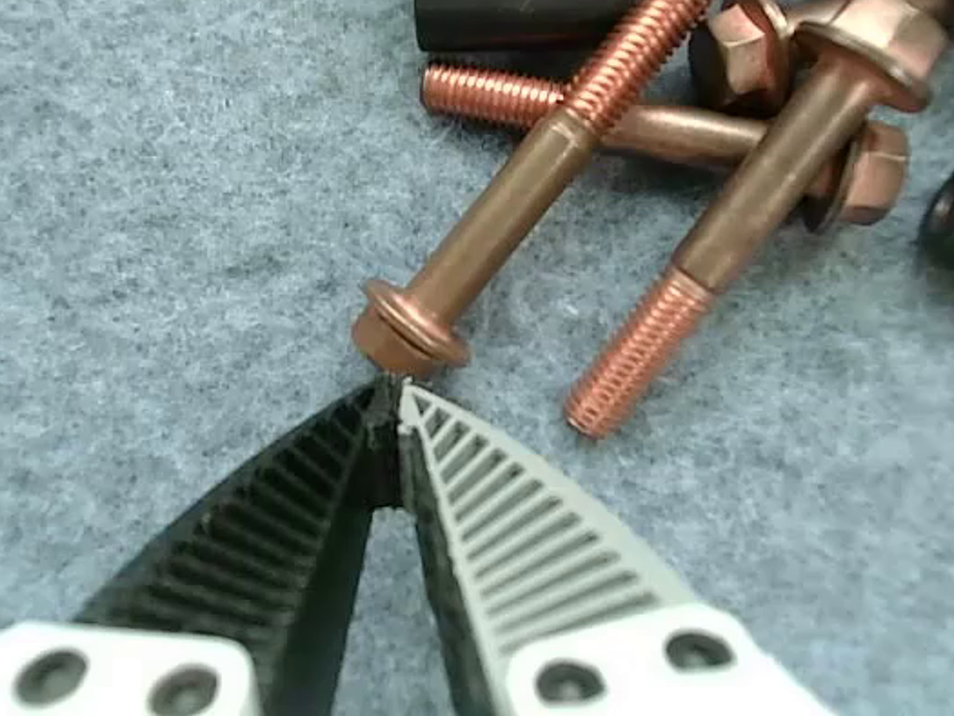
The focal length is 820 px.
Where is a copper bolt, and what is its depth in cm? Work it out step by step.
Position in the image: (402, 329)
Opposite edges: (378, 364), (684, 38)
Apparent size = sqrt((684 - 378)**2 + (364 - 38)**2) = 447 px
True size ~ 6.8 cm
Depth = focal length * true size / apparent size = 820 * 6.8 / 447 = 12.5 cm
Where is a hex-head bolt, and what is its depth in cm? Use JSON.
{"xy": [878, 51], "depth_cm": 11.0}
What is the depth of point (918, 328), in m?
0.131
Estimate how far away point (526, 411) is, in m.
0.135
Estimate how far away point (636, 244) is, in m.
0.136
